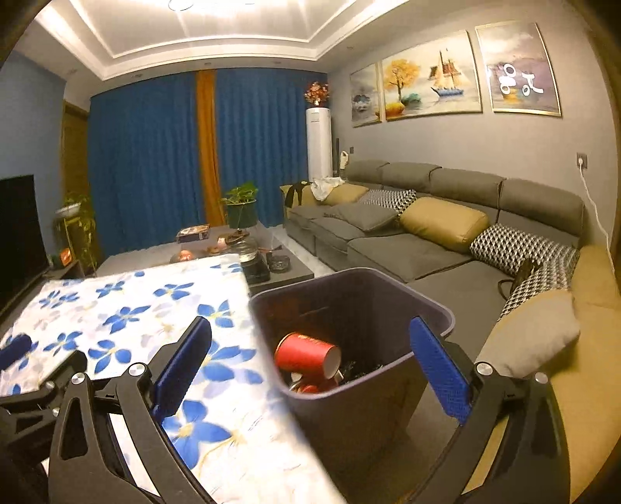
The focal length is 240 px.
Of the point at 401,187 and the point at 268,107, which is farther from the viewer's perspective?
the point at 268,107

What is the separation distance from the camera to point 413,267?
115.8 centimetres

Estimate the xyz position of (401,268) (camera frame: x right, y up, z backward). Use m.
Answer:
(0.482, -0.076, -1.190)

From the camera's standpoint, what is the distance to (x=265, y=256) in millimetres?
1296

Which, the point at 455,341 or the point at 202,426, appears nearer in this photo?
the point at 202,426

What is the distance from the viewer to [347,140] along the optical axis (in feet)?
9.953

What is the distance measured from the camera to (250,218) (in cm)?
137.7

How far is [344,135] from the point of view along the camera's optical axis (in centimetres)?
308.5

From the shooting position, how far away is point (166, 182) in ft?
8.915

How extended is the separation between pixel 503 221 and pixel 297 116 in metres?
3.021

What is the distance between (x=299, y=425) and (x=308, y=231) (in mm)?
2098

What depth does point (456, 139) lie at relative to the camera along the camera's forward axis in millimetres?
1553

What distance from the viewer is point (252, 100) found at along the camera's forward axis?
9.203 feet

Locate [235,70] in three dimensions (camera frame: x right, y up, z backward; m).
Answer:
(-1.030, 2.594, -2.540)

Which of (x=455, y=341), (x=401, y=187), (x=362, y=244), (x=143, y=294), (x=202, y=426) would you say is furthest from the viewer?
(x=401, y=187)

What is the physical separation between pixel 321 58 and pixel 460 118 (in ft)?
7.059

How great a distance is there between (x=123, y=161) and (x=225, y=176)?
153.0cm

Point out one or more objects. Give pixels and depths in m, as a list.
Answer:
- red paper cup (306,354): 0.321 m
- dark purple trash bin (388,294): 0.384 m
- low dark coffee table (294,275): 1.095 m
- long grey sofa (404,256): 1.266 m
